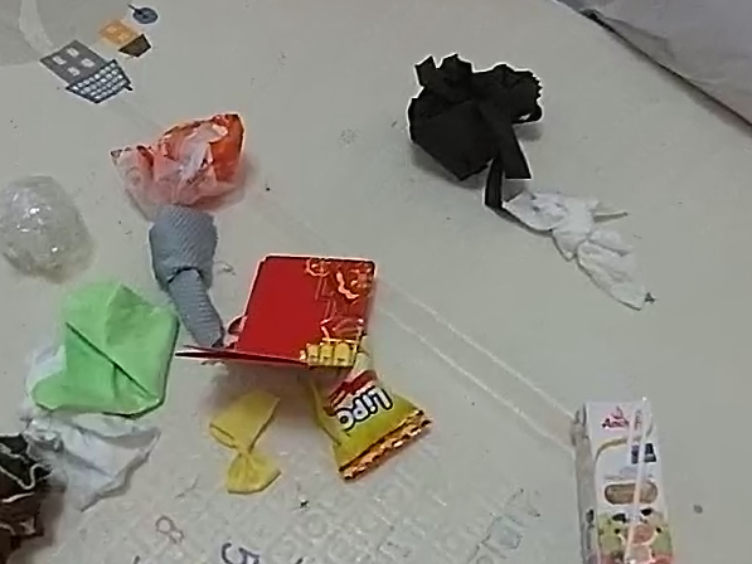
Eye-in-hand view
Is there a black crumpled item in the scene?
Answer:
Yes, there is.
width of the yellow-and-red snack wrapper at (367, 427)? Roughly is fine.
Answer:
Approximately 0.06 m
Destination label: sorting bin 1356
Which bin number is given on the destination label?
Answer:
Bin 1356.
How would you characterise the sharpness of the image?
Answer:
Somewhat soft and grainy.
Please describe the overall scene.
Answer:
Various crumpled wrappers, papers and pieces of packaging are scattered across a pale surface with printed designs. Among them are a red card item with gold decoration, a yellow snack wrapper, a green crumpled piece and a black crumpled item. A drink carton stands or lies near the lower right.
